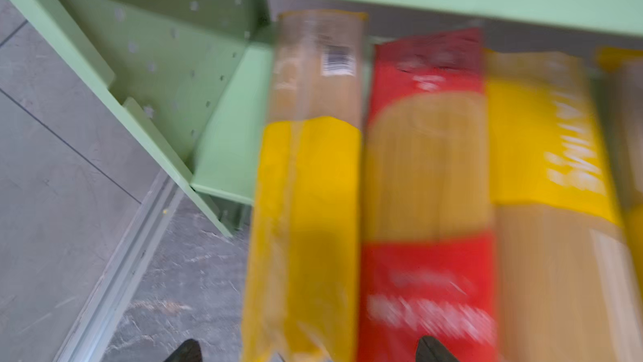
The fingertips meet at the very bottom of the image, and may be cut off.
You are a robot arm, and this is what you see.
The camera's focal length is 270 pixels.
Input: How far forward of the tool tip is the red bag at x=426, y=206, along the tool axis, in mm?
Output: 81
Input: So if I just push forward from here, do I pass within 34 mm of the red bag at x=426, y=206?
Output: no
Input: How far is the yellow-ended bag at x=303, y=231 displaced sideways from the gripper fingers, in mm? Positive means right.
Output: -3
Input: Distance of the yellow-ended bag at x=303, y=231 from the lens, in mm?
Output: 157
